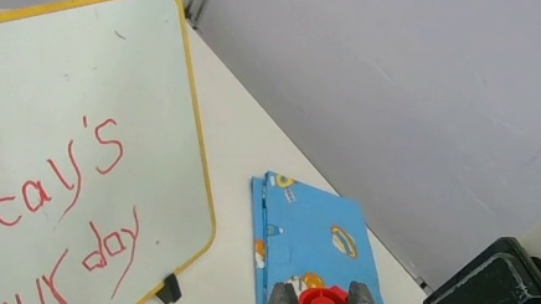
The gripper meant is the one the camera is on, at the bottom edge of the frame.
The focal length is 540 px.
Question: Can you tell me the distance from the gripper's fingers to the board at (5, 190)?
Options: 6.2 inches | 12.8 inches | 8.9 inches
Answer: 12.8 inches

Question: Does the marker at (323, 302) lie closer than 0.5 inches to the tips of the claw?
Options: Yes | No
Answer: No

